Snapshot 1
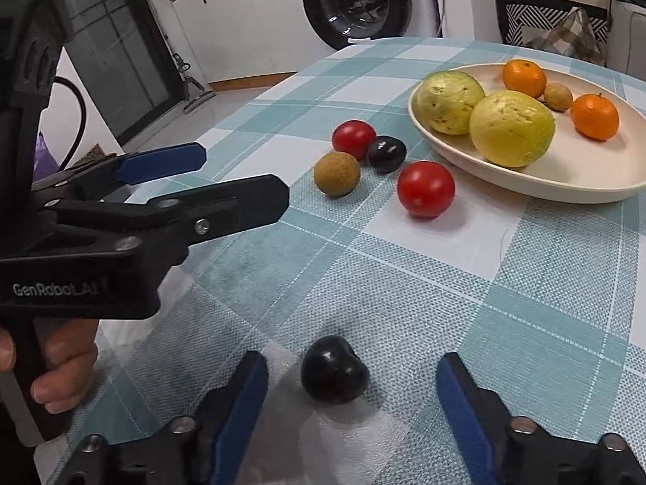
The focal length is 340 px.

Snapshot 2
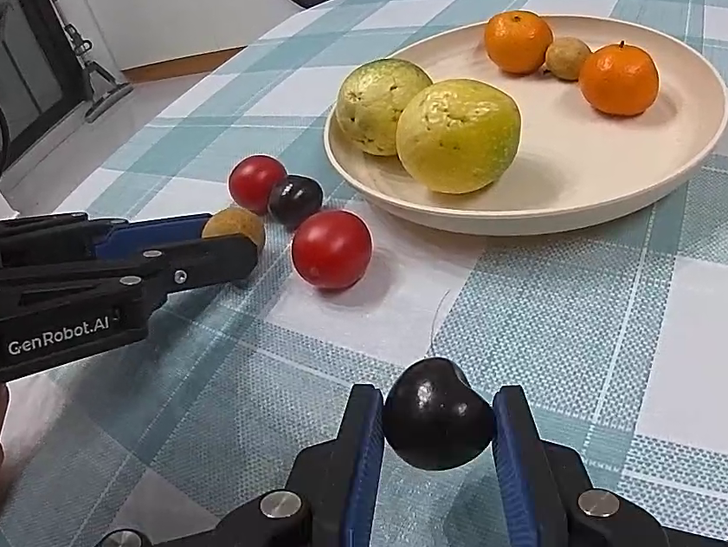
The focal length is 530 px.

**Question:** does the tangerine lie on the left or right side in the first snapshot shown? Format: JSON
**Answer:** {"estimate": "right"}

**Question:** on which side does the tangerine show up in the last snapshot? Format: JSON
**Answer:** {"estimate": "right"}

